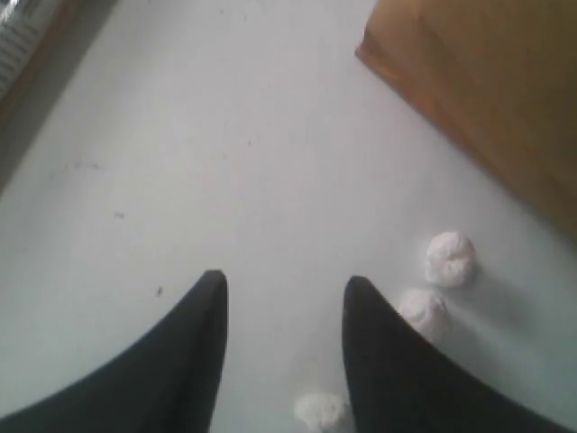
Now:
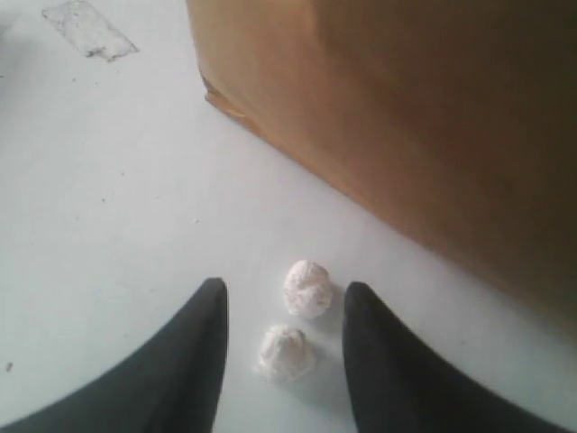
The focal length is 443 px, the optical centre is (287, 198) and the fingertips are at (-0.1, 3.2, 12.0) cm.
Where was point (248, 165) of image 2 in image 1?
[393, 129]
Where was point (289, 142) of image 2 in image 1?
[446, 109]
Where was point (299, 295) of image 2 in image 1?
[447, 265]
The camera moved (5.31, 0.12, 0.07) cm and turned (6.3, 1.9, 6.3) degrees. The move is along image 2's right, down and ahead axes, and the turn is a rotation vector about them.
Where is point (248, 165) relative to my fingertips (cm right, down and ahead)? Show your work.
Same point in image 1: (393, 129)
Lens distortion: small
Without the rotation = (393, 129) rotated by (-6.3, -1.9, -6.3) degrees = (371, 168)
Disparity in x = 371 - 248 = 123 px
Pixels from centre = 371 - 287 = 84 px
Depth = (focal length · move right - pixels from centre · move ahead) / disparity = (443 · 5.31 - 84 · 0.07) / 123 = (2352.33 - 5.88) / 123 = 2346.45 / 123 = 19.1 cm
Right of the camera = (x - centre x) · depth / focal length = (248 - 287) · 19.1 / 443 = -1.7 cm
Down from the camera = (y - centre y) · depth / focal length = (165 - 198) · 19.1 / 443 = -1.4 cm
Offset = (right, down, depth) - fingertips = (-1.7, -1.4, 19.1) - (-0.1, 3.2, 12.0) = (-1.6, -4.6, 7.1) cm
Between the fingers? no
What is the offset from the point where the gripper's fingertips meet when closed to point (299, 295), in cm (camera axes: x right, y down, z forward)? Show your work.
Same point in image 1: (447, 265)
Lens distortion: small
Without the rotation = (447, 265) rotated by (-6.3, -1.9, -6.3) degrees = (443, 297)
Disparity in x = 443 - 299 = 144 px
Pixels from centre = 443 - 287 = 156 px
Depth = (focal length · move right - pixels from centre · move ahead) / disparity = (443 · 5.31 - 156 · 0.07) / 144 = (2352.33 - 10.92) / 144 = 2341.41 / 144 = 16.3 cm
Right of the camera = (x - centre x) · depth / focal length = (299 - 287) · 16.3 / 443 = 0.4 cm
Down from the camera = (y - centre y) · depth / focal length = (295 - 198) · 16.3 / 443 = 3.6 cm
Offset = (right, down, depth) - fingertips = (0.4, 3.6, 16.3) - (-0.1, 3.2, 12.0) = (0.5, 0.4, 4.3) cm
Between the fingers? no
